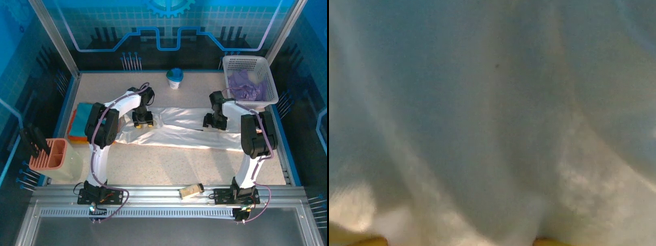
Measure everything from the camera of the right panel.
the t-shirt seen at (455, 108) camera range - 2.9in
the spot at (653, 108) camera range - 3.2in
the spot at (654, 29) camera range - 2.8in
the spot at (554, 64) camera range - 2.8in
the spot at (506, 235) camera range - 3.4in
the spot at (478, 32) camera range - 2.6in
